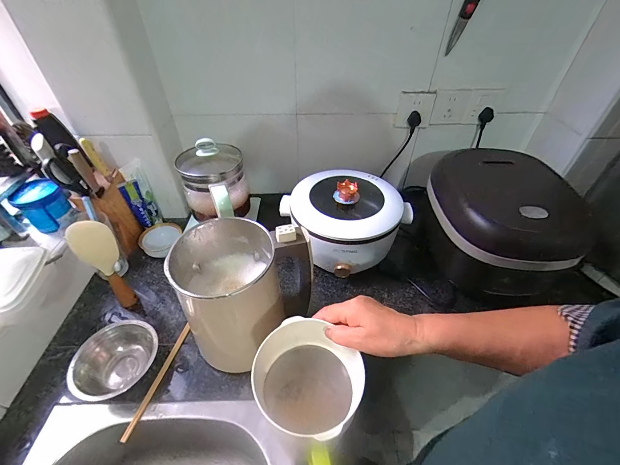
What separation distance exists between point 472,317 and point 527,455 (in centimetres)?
16.1

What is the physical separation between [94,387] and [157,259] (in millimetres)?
311

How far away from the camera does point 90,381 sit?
48.6 cm

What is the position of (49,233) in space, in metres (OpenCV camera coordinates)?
(-0.567, 0.001, 0.642)

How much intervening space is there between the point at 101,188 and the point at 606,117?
1150 millimetres

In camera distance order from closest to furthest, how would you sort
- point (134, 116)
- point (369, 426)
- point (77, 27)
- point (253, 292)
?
point (253, 292), point (77, 27), point (134, 116), point (369, 426)

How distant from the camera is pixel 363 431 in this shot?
1135 millimetres

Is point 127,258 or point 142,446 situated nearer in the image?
point 142,446

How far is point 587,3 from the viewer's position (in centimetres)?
74.5

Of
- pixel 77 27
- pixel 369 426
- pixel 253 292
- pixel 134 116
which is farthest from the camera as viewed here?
pixel 369 426

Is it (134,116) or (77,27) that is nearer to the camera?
(77,27)

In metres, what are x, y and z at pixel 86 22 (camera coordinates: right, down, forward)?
(-0.405, -0.380, 0.534)

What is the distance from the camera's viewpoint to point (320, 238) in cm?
60.9

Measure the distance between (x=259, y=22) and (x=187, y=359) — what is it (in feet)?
2.345

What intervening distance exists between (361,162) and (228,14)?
0.488 metres

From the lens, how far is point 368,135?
2.670 ft

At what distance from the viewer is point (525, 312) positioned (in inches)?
14.05

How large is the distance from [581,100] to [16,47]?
4.399ft

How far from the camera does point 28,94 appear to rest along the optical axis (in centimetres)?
66.4

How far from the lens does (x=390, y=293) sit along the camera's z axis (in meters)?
0.669

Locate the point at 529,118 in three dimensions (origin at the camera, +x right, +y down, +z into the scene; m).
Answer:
(0.606, -0.315, 0.815)

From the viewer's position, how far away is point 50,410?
1.632 ft
